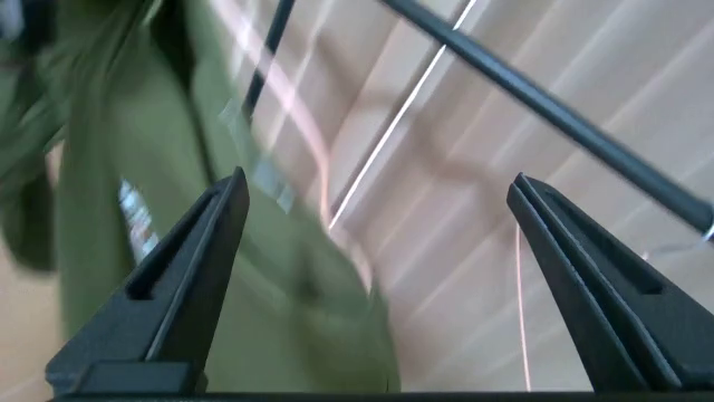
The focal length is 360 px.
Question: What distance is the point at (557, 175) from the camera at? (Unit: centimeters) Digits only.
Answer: 51.7

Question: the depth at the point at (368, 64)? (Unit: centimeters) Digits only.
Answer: 60.4

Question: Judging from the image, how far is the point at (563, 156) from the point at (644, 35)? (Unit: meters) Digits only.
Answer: 0.163

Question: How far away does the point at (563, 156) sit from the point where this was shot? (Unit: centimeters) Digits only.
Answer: 50.2

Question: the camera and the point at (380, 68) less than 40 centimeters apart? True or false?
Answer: False.

